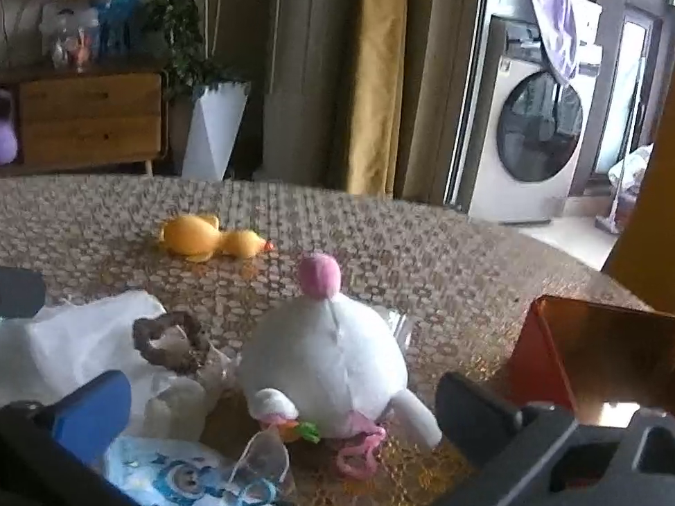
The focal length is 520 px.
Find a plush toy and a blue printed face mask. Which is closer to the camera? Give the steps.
Plush toy: pixel (193, 238), depth ≈ 50.5 cm
Blue printed face mask: pixel (177, 480), depth ≈ 25.9 cm
Comparison: 25.9 < 50.5
Closer: blue printed face mask
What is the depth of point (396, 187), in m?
1.800
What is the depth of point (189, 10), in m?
1.678
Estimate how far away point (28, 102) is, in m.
1.502
